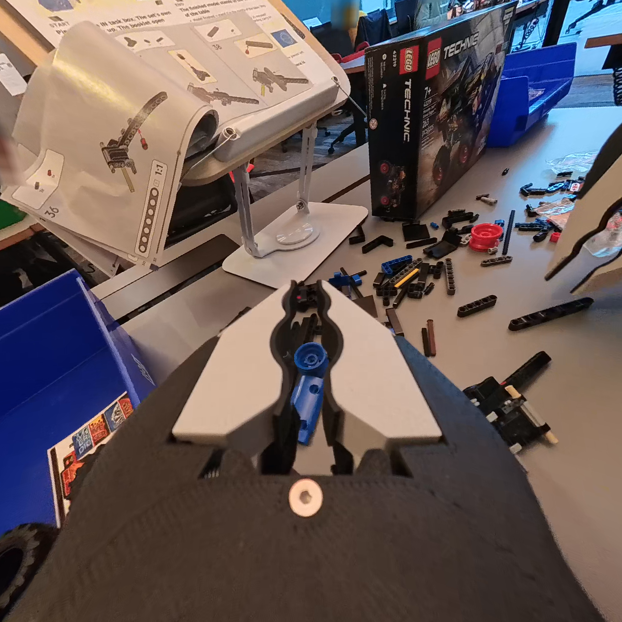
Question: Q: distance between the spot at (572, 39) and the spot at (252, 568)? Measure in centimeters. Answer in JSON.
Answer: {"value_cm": 585.7}

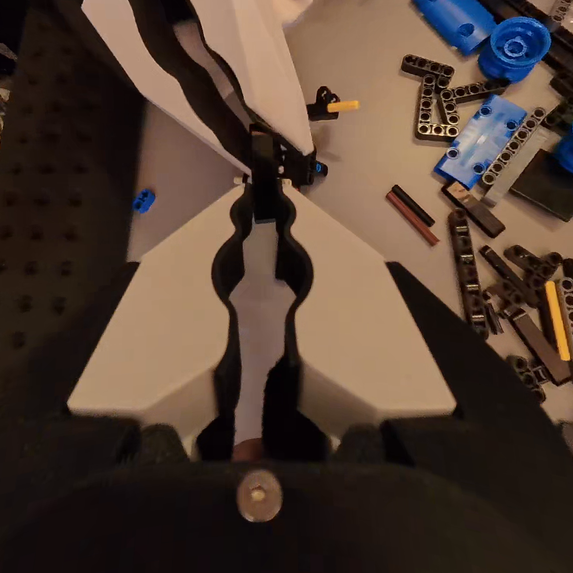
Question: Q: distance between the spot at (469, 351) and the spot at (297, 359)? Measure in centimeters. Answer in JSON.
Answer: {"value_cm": 3.2}

